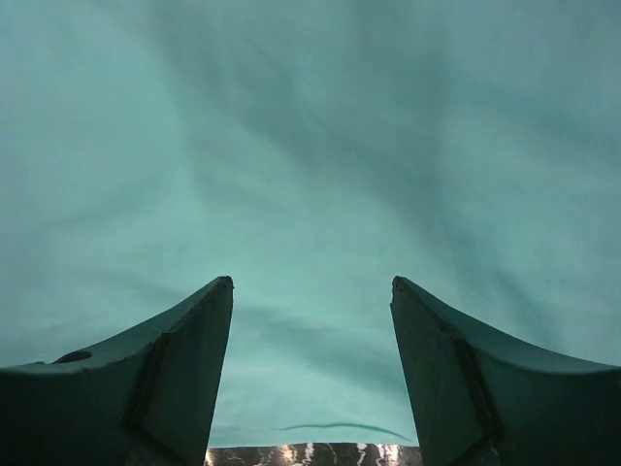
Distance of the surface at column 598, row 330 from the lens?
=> 22.7 centimetres
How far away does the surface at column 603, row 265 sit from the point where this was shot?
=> 21.0 centimetres
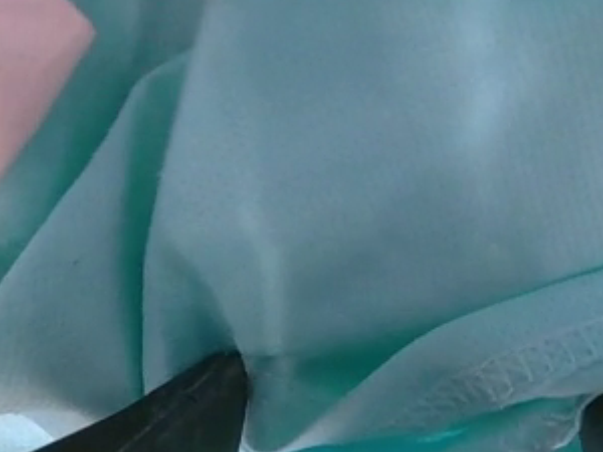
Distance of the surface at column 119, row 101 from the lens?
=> 13.1 centimetres
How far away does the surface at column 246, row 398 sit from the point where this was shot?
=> 14.3 centimetres
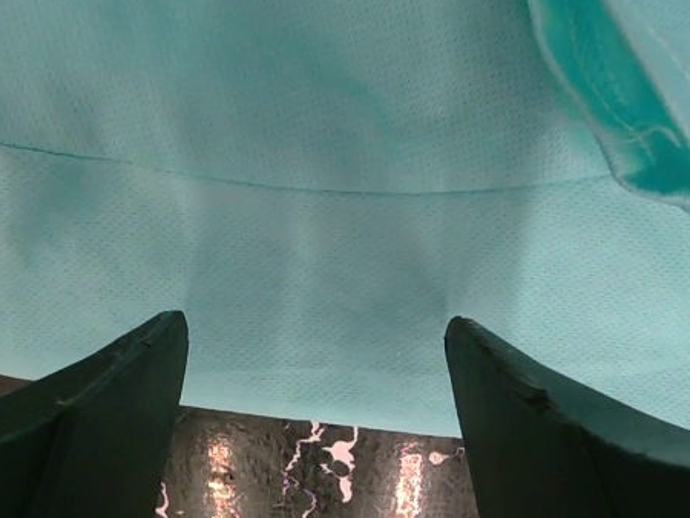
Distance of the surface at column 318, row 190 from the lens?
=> 15.5 centimetres
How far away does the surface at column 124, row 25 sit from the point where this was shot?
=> 13.7 centimetres
